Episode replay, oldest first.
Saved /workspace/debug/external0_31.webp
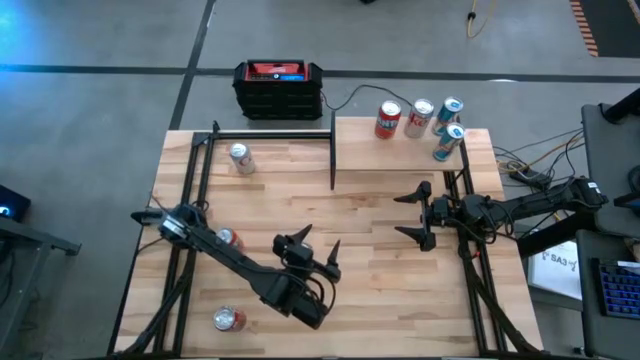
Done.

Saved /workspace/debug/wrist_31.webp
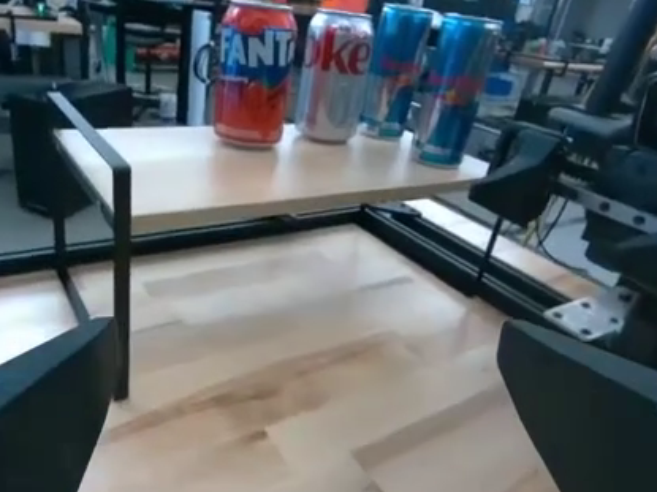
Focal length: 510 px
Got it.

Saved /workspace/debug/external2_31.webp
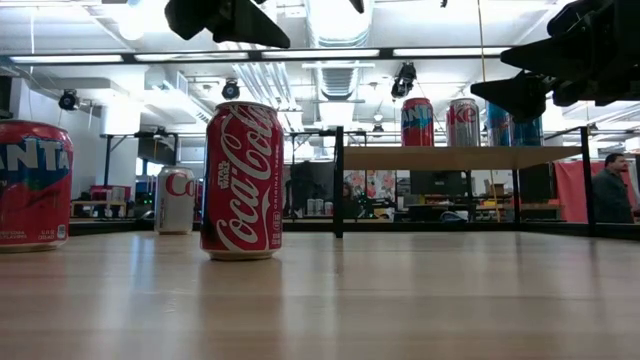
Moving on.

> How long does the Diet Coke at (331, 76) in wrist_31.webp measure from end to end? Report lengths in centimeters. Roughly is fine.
13
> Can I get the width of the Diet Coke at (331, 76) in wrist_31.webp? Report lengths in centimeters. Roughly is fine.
6
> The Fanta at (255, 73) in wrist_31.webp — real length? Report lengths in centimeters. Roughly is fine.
12
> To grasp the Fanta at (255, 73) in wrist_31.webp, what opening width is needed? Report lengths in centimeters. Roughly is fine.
6
